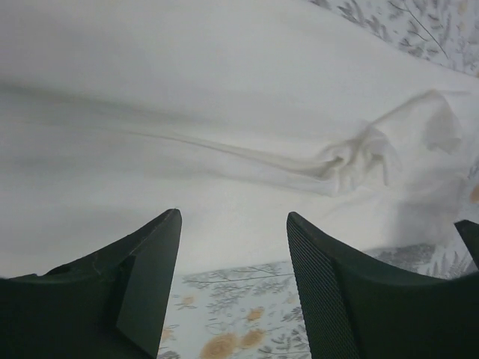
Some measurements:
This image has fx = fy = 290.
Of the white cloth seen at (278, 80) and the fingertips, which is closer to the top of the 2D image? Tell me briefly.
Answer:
The white cloth seen at (278, 80) is closer to the top edge than the fingertips.
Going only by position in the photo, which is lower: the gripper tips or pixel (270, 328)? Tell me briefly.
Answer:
Pixel (270, 328) is lower in the photo.
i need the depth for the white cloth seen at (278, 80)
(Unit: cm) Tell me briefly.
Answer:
About 22.9 cm.
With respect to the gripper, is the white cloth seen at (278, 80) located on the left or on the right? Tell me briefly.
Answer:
Going by the photo, right.
